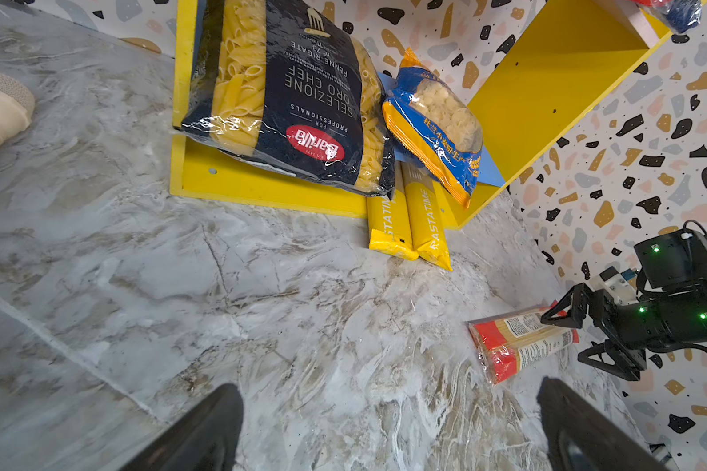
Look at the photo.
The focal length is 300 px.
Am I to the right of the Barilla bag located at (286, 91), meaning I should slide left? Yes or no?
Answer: yes
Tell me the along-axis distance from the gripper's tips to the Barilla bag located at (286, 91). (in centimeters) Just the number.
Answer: 24.4
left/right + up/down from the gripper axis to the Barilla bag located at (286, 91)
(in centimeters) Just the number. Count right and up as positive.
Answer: [-9.5, 7.1]
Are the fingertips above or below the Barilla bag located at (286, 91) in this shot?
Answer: below
